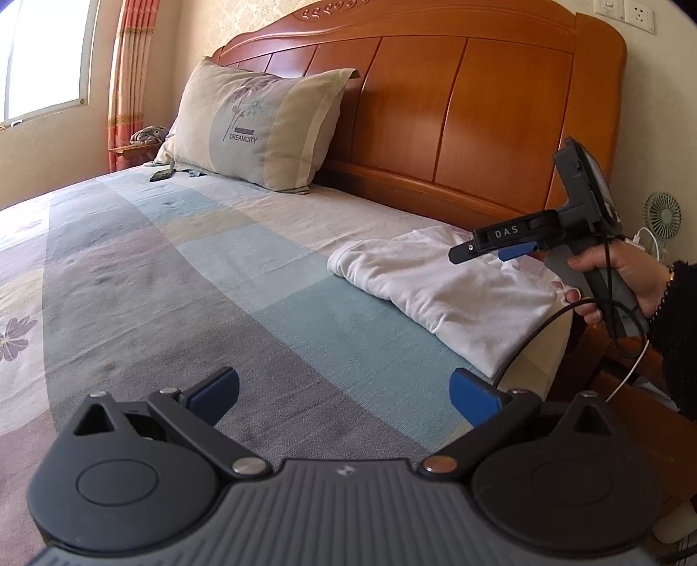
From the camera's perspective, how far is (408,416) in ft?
0.827

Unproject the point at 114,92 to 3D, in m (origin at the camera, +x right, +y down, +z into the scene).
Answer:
(-1.569, -1.371, 1.456)

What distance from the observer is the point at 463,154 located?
61.9cm

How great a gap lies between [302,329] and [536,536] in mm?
310

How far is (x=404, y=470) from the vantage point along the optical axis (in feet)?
0.194

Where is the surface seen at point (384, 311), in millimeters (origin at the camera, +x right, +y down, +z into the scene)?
(45, 20, 372)

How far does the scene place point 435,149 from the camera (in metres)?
0.660

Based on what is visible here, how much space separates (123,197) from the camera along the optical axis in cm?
73.4

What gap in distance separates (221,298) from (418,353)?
234mm

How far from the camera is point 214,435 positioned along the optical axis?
2.79 inches

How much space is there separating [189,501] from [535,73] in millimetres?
777

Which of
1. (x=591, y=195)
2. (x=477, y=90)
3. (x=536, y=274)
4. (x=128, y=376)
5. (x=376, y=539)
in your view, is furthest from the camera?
(x=477, y=90)

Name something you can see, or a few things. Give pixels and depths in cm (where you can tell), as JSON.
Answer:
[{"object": "dark phone", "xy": [162, 175], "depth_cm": 97.6}, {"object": "wooden headboard", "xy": [471, 113], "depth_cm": 58.2}, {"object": "cable", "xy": [536, 331]}, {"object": "pillow", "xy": [257, 131], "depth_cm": 72.6}, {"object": "patchwork bedspread", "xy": [183, 279], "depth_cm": 39.8}, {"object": "white garment", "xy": [440, 285], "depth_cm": 36.3}]

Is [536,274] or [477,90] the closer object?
[536,274]

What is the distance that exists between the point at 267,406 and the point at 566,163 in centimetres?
33.8

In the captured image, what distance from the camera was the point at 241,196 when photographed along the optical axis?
0.722 m

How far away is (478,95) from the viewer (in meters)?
0.561

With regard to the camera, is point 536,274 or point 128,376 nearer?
point 128,376
